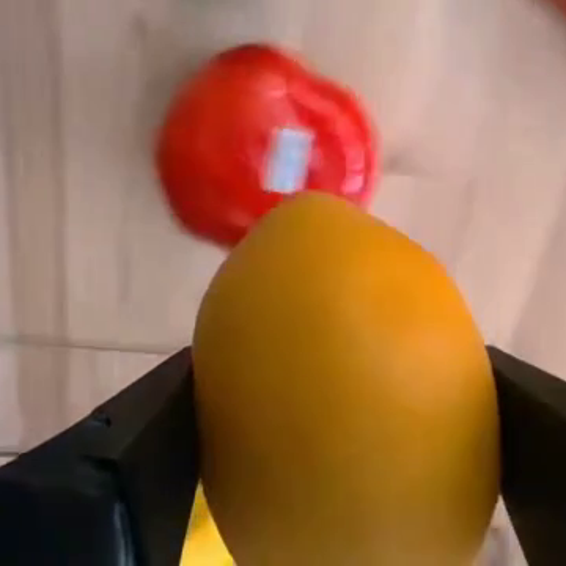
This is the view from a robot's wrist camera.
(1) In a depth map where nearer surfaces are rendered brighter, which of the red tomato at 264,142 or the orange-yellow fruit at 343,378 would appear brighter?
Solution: the orange-yellow fruit
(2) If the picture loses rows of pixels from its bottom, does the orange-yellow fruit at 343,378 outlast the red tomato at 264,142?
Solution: no
